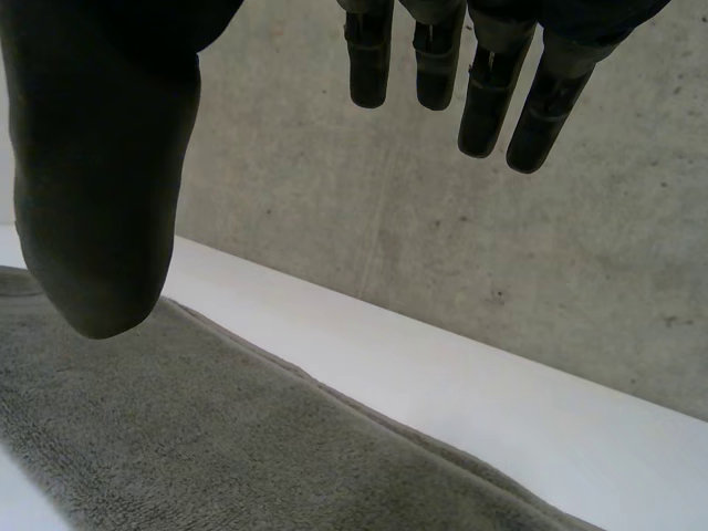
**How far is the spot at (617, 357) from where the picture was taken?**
554 mm

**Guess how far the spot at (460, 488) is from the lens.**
293 mm

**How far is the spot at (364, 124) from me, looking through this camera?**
684 mm

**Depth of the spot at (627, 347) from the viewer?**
548 mm

